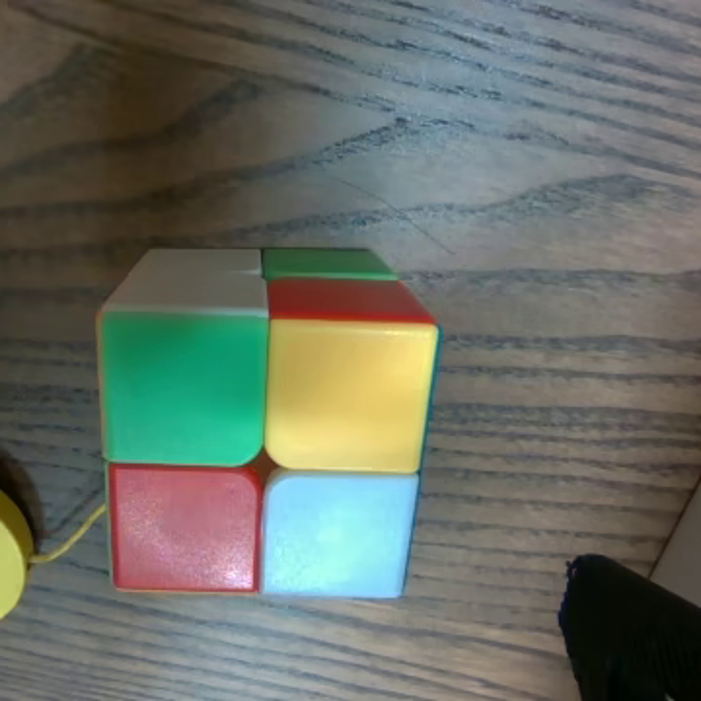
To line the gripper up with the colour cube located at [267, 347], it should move 0 cm right and 3 cm up.
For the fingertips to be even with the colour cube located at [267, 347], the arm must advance 1 cm.
